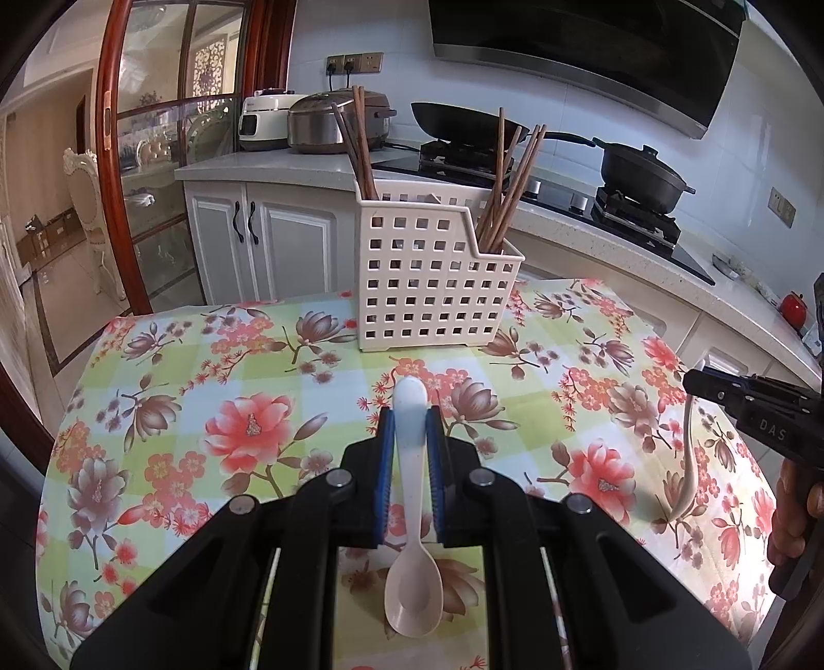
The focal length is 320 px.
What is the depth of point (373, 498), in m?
0.075
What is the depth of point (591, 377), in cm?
31.1
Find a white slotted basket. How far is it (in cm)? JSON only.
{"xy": [427, 287], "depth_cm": 26.6}
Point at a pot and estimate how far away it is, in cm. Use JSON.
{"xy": [631, 170], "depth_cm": 50.9}
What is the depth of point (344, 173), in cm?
56.2
